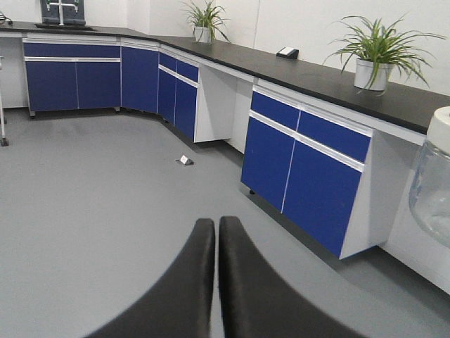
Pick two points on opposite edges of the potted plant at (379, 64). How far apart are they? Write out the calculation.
True size ≈ 35.3 cm
Edge pixels: (371, 89), (395, 21)
Apparent size = √((395 - 371)² + (89 - 21)²) = 72 px
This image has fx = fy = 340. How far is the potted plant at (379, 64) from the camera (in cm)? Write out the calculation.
Distance from the camera = focal length × true size / apparent size = 340 × 35.3 / 72 = 166.7 cm
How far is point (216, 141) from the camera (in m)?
2.968
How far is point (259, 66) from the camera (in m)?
2.095
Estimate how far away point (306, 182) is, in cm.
165.4
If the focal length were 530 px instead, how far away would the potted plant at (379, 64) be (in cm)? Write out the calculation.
Distance from the camera = focal length × true size / apparent size = 530 × 35.3 / 72 = 259.8 cm
